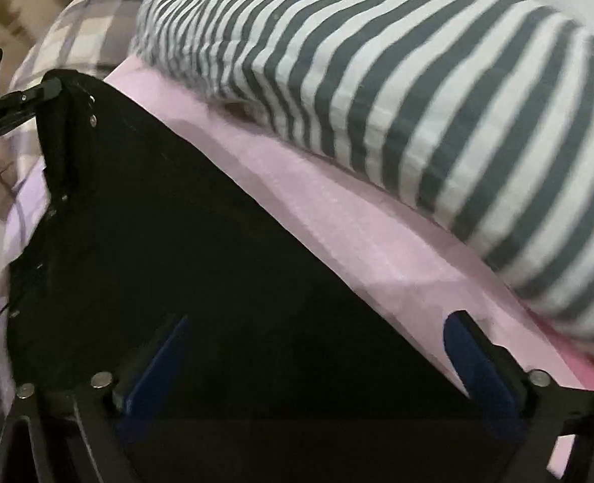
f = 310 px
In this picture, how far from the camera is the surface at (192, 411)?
~0.142 m
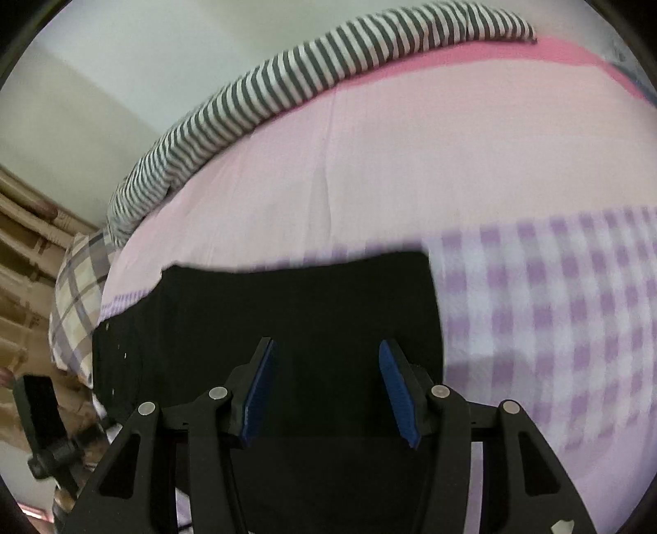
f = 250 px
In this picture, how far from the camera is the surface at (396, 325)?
~0.137 m
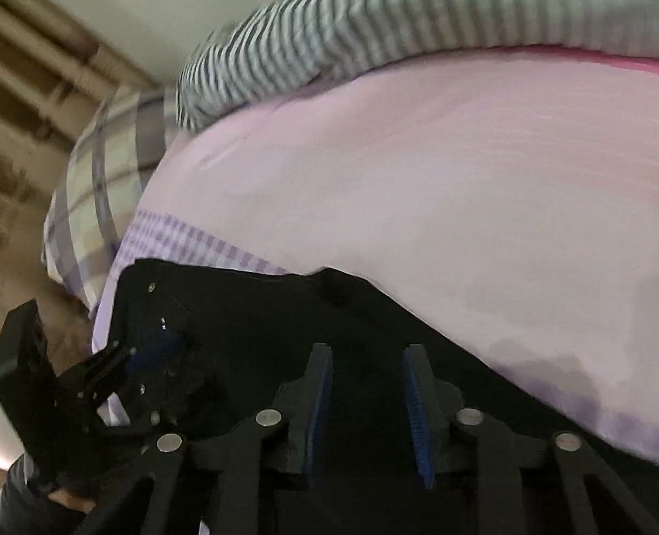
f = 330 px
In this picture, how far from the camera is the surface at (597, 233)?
~0.134 m
